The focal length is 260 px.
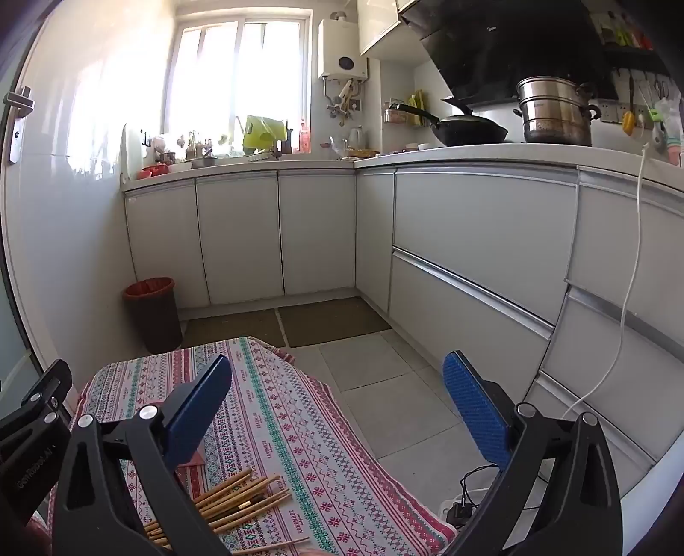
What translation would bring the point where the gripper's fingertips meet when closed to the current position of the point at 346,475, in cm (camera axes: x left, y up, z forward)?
(-1.2, -26.1, 19.7)

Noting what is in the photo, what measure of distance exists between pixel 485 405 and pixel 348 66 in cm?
202.2

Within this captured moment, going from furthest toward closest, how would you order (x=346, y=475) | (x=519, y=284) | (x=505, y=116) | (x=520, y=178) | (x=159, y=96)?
1. (x=159, y=96)
2. (x=505, y=116)
3. (x=519, y=284)
4. (x=520, y=178)
5. (x=346, y=475)

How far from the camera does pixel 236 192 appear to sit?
1137mm

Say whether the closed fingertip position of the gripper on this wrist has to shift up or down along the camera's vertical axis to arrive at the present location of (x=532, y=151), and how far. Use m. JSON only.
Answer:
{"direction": "up", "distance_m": 0.309}

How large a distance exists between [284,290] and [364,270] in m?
0.433

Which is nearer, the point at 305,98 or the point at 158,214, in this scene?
the point at 158,214

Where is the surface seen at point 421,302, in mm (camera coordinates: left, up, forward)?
(-303, -72, 922)

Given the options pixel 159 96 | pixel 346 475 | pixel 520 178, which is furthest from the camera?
pixel 159 96

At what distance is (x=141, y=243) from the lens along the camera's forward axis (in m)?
1.042

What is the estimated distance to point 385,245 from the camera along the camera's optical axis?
1.122 metres

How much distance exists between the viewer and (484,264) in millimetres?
614

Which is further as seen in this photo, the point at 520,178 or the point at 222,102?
the point at 222,102

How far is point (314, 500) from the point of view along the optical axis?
0.930ft

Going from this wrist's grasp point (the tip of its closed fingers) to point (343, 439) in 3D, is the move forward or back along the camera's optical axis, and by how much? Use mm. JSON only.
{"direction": "forward", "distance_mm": 269}

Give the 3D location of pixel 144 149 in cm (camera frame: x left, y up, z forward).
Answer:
(115.4, 79.2, 110.4)

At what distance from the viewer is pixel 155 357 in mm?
562

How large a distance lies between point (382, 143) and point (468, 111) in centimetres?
74.7

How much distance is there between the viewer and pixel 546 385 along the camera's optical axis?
42.9cm

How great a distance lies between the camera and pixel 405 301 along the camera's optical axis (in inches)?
40.27

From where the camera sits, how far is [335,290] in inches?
59.13

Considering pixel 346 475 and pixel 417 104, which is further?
pixel 417 104

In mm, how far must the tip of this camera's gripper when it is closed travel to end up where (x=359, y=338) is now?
1073

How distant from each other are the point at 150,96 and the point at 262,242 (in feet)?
4.294

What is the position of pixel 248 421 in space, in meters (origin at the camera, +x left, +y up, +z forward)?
(0.168, -0.261, 0.426)

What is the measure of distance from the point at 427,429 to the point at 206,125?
210.8 centimetres

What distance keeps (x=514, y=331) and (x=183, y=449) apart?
2.218 ft
